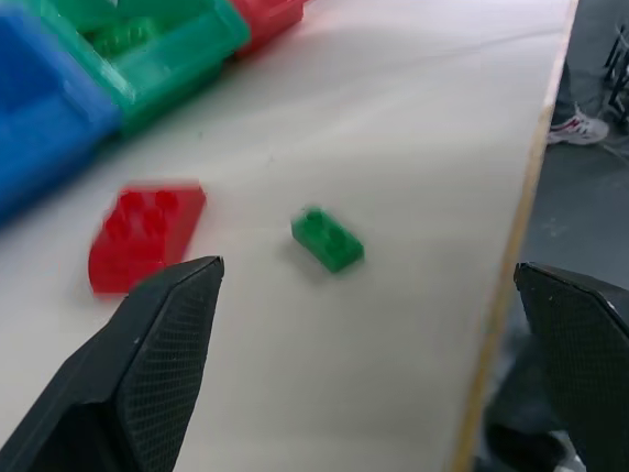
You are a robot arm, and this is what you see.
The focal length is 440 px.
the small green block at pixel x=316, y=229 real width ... 1.7 cm
